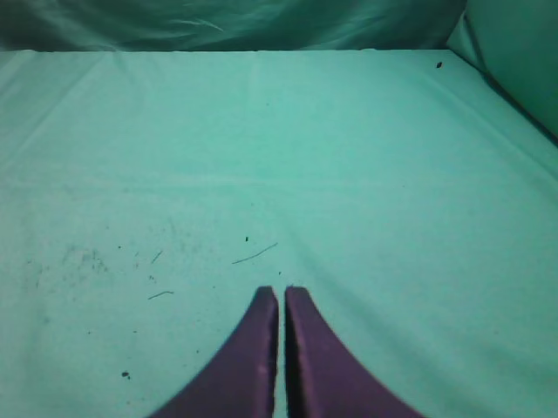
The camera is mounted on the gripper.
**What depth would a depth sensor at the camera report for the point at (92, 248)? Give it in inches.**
About 12.8 inches.

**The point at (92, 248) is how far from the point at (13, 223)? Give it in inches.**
About 3.2 inches.

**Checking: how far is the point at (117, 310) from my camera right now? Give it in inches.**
About 10.9 inches.

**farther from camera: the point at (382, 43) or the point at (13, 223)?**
The point at (382, 43).

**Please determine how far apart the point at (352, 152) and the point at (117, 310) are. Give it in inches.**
About 10.0 inches.

